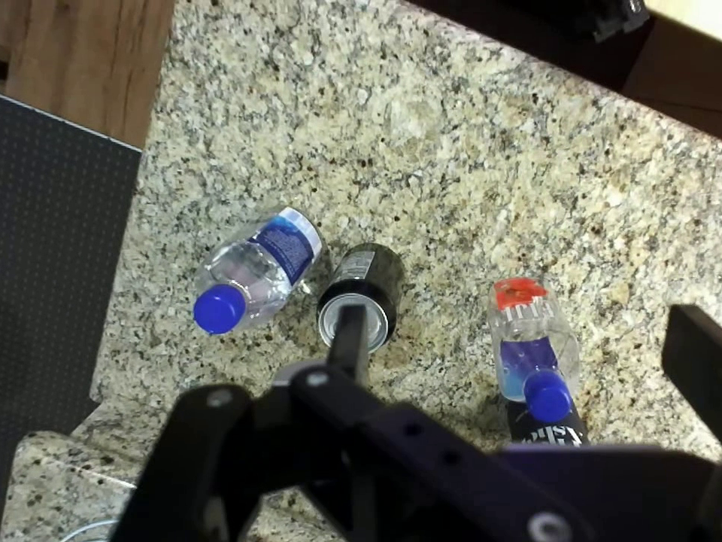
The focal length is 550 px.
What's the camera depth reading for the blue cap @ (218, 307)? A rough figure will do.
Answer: 362 millimetres.
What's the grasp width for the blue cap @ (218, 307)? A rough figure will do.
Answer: 34 millimetres.
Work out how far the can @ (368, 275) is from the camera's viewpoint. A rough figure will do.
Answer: 444 millimetres.
